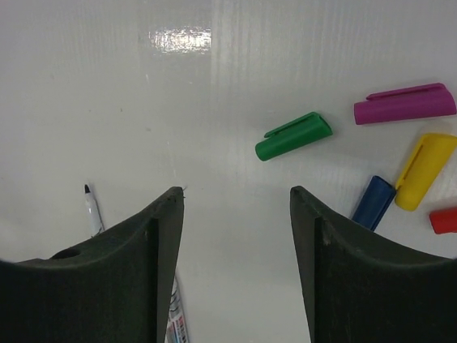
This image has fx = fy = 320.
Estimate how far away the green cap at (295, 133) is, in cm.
17.5
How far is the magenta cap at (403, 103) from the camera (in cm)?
14.5
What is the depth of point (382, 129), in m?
0.157
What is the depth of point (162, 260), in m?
0.107
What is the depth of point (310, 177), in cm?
18.0
